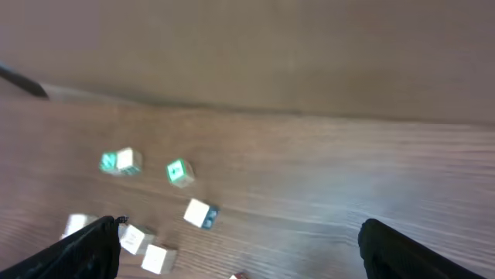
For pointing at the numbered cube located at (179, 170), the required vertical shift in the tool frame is down.
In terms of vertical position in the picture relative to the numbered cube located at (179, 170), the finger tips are further down.
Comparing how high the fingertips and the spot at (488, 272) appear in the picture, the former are higher.
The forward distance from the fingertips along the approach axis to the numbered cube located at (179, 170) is 25.8 centimeters.
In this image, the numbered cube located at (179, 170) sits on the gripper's left.
